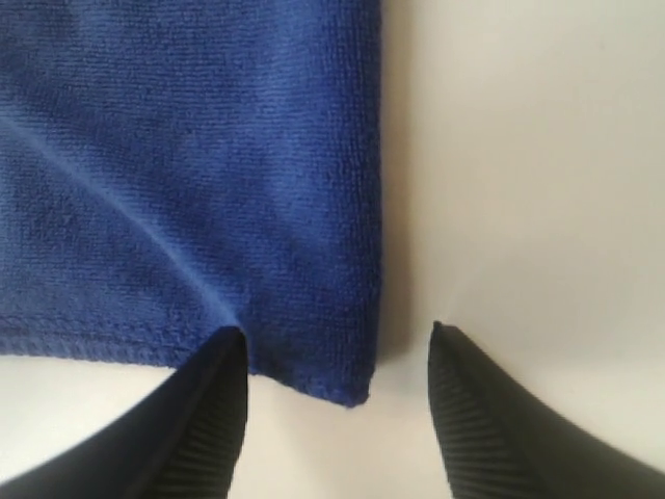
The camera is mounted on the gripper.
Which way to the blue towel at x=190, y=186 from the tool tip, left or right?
left
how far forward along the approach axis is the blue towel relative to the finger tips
about 1.8 cm
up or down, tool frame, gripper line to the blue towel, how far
3.8 cm up
